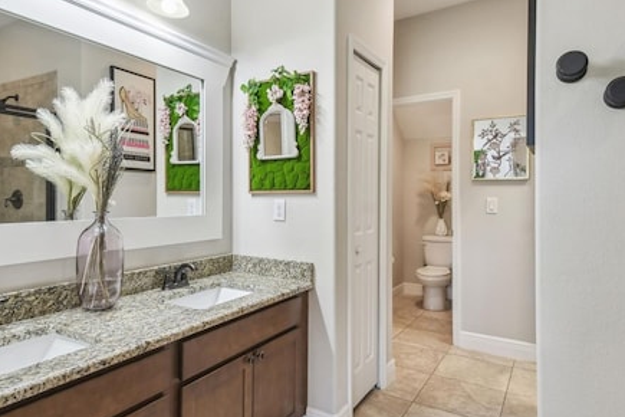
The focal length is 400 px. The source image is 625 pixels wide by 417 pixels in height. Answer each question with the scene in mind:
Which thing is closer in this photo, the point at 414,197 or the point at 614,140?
the point at 614,140

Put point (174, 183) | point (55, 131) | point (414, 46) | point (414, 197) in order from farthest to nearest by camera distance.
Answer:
point (414, 197)
point (414, 46)
point (174, 183)
point (55, 131)

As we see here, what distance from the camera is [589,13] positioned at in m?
1.53

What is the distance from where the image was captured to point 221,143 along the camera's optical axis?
237 centimetres

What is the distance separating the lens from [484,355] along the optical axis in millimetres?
3310

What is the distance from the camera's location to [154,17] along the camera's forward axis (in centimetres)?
194

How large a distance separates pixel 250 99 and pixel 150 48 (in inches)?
23.8

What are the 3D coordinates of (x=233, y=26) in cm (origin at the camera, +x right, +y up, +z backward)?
(-49, 112, -242)

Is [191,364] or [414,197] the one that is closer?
[191,364]

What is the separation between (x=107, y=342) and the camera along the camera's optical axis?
122cm

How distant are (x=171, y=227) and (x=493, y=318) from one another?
8.77ft

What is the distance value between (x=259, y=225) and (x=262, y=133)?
535 mm

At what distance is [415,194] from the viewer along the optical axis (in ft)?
16.6

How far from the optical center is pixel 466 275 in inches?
136

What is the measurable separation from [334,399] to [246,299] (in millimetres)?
835

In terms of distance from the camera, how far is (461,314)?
347cm

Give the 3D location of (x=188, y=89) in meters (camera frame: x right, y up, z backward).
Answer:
(-0.68, 0.65, -2.15)

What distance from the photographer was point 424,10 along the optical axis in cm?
356

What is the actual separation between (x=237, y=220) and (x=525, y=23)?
2.72 m

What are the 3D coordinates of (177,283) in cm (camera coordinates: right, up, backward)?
(-67, -37, -195)

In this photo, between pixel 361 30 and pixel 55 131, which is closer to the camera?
pixel 55 131

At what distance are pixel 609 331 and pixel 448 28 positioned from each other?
281 centimetres

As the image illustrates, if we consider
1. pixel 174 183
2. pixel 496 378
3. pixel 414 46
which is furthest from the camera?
pixel 414 46
